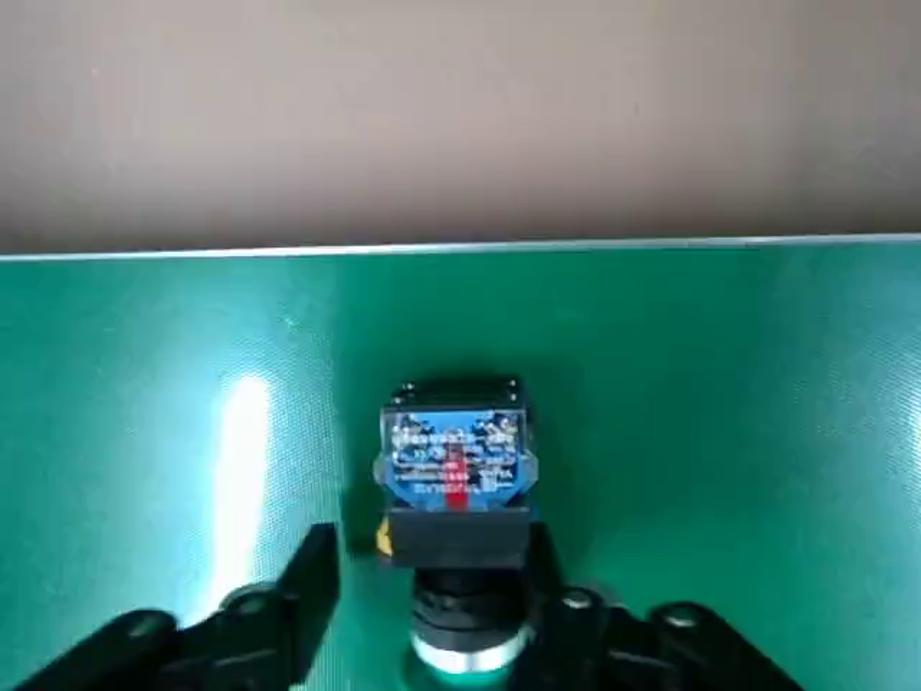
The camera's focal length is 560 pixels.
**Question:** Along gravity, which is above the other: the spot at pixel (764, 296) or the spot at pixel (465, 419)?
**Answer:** spot at pixel (465, 419)

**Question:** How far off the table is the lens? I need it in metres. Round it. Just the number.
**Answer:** 0.14

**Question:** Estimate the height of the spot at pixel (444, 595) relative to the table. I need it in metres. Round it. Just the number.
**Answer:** 0.02

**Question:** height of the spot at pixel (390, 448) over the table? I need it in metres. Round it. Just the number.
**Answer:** 0.02

